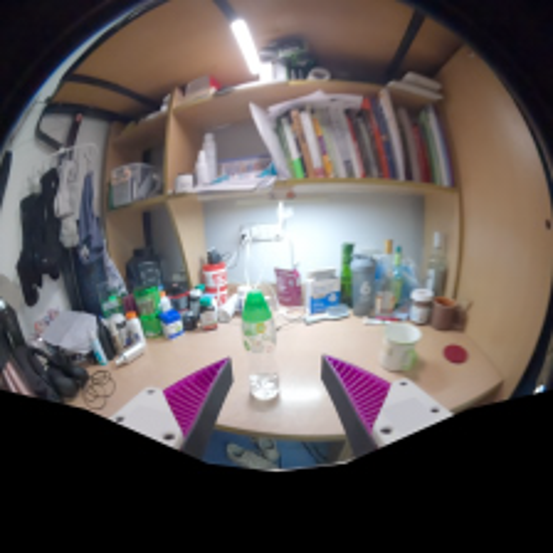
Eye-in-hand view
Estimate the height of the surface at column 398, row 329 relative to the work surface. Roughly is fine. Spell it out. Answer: Seventy-eight millimetres
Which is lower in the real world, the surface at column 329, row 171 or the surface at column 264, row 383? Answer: The surface at column 264, row 383
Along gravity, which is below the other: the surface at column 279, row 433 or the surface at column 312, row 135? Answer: The surface at column 279, row 433
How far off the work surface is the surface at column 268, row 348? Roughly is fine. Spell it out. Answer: One hundred twenty-nine millimetres
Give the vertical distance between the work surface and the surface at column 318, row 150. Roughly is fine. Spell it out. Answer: Five hundred fifty-six millimetres
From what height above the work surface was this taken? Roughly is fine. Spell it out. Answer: Three hundred forty-six millimetres
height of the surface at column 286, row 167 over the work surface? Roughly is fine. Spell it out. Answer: Five hundred twelve millimetres
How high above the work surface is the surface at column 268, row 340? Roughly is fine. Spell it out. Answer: One hundred forty-seven millimetres
